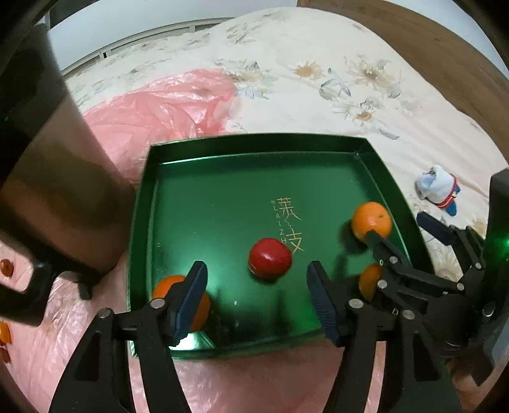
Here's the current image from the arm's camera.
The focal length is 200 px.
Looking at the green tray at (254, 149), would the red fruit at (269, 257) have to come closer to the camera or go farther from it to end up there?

Farther.

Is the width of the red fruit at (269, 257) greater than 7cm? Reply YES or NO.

NO.

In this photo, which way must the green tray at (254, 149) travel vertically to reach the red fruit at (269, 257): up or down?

Down.

